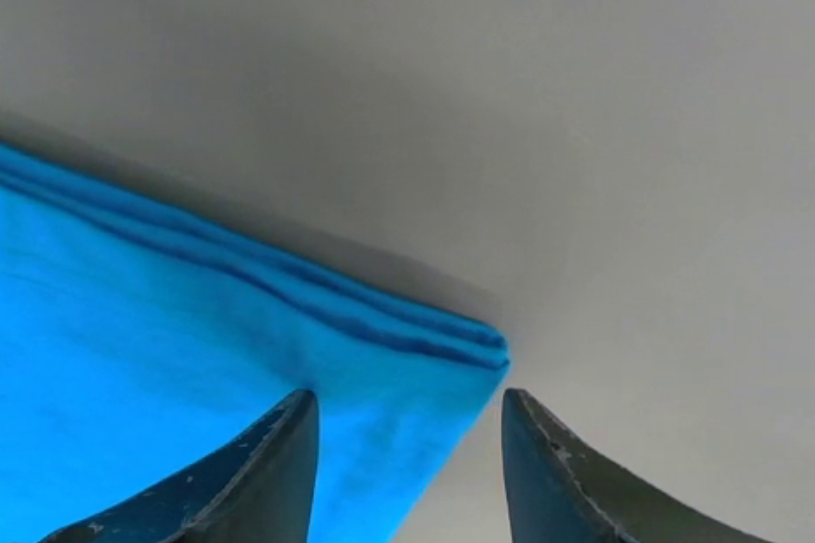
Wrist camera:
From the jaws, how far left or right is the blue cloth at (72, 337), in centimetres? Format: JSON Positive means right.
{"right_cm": -7.1}
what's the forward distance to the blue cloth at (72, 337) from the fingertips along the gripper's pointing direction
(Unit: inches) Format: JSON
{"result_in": 0.3}
